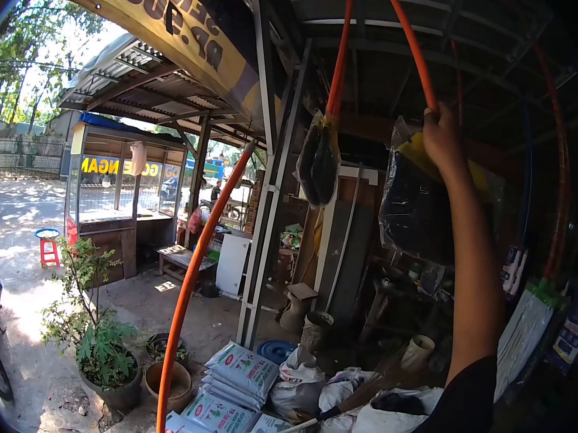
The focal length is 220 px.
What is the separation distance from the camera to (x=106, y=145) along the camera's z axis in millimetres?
1975

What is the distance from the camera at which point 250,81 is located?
0.961 m

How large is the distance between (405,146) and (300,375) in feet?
4.192

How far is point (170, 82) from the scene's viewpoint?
176.4 cm

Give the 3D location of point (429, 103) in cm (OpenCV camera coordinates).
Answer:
(23.0, -18.3, 27.3)

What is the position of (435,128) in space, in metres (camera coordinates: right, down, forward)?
(0.199, -0.119, 0.236)

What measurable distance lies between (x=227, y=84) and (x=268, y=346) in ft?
5.923

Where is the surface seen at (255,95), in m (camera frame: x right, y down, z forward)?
(-0.172, -0.637, 1.043)

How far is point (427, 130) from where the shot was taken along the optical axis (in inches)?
9.66

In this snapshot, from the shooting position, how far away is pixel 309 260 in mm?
2641

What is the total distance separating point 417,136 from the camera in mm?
267

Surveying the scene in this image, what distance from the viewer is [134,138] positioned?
2.302 meters

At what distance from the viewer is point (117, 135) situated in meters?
2.077

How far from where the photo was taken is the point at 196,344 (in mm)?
1796

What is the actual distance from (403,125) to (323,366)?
2.434 metres
